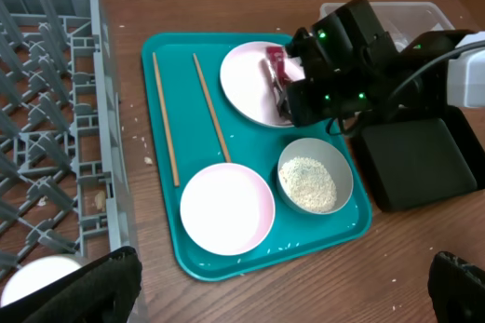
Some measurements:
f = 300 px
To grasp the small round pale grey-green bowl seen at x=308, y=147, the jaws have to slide right.
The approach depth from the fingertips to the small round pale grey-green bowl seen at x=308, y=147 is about 0.368 m.
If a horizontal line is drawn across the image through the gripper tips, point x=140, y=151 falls above it.
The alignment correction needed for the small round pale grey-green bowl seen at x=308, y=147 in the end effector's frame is 0.036 m to the right and 0.128 m down.
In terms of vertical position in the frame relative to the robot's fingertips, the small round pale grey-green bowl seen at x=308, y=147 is further up.
